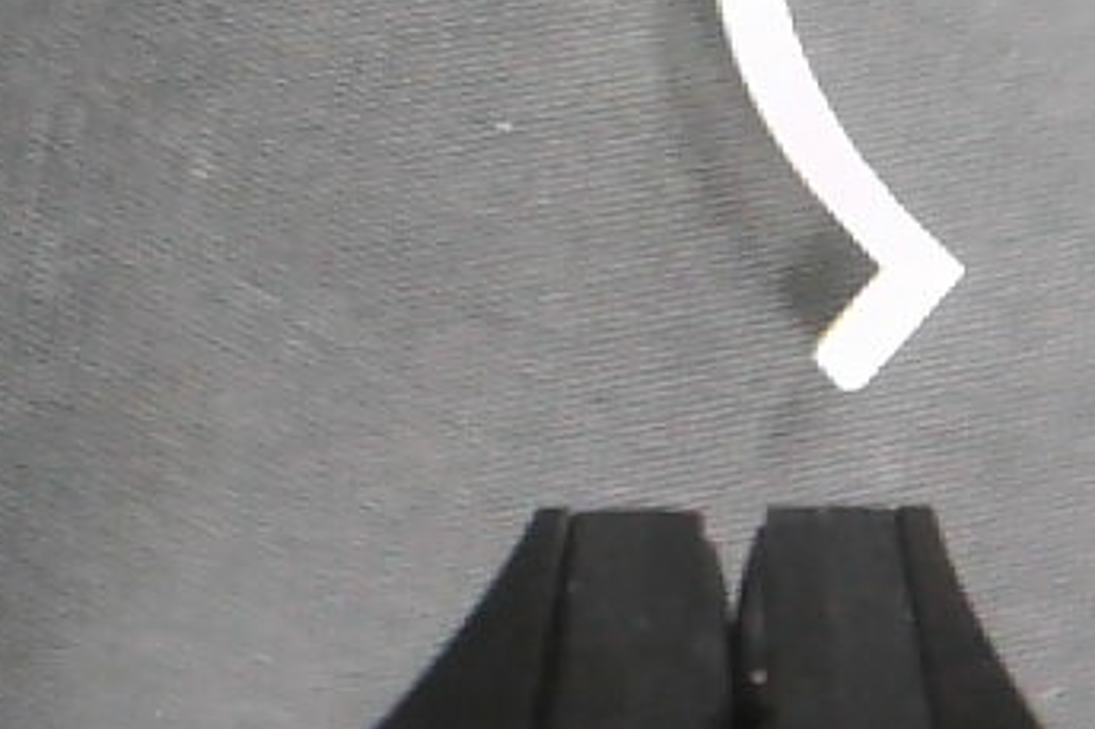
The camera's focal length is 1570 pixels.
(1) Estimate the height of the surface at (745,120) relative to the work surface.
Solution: 0 millimeters.
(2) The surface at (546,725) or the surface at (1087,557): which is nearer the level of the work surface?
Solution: The surface at (1087,557).
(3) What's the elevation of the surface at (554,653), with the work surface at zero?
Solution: 148 millimeters.
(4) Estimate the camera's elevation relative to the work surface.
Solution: 241 millimeters.
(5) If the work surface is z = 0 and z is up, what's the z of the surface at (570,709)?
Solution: 152 millimeters.
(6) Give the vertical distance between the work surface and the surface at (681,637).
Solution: 146 millimeters.
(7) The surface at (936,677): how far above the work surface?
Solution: 150 millimeters.
